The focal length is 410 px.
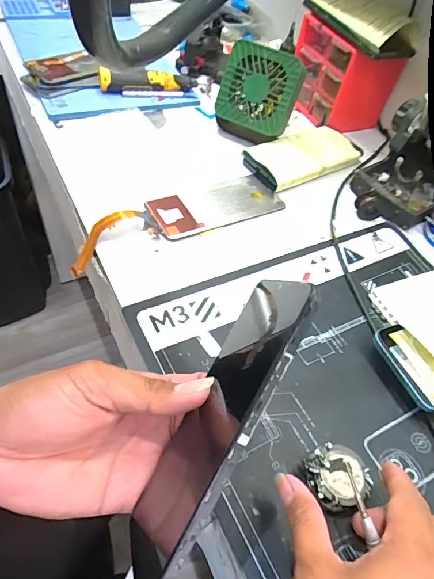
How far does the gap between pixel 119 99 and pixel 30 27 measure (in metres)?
0.271

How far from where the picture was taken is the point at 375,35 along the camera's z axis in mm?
499

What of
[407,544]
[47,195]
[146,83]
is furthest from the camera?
[47,195]

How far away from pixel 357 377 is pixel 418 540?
0.537 feet

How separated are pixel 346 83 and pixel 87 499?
545 millimetres

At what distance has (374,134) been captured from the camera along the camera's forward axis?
2.030 feet

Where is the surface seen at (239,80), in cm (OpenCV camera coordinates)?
(2.8, -26.8, 52.0)

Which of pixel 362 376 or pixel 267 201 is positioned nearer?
pixel 362 376

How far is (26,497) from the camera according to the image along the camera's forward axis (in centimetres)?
21.7

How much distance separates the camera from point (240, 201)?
0.480 metres

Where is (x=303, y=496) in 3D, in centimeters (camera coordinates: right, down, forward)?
(5.3, 12.7, 25.0)

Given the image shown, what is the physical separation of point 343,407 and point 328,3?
522 millimetres

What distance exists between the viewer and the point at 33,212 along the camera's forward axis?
1170 mm

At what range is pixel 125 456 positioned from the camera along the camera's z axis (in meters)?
0.241

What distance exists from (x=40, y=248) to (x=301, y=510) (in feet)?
4.229

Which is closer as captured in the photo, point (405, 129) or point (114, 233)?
point (114, 233)

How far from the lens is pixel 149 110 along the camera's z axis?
0.575 metres

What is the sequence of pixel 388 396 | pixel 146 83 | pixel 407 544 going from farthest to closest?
pixel 146 83
pixel 388 396
pixel 407 544

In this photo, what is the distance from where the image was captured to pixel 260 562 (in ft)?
0.863

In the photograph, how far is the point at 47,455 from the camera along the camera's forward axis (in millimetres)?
221

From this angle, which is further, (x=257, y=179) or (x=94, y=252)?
(x=257, y=179)

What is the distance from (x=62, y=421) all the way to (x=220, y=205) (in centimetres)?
31.8

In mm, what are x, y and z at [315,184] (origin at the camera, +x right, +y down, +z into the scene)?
(126, -134, 520)
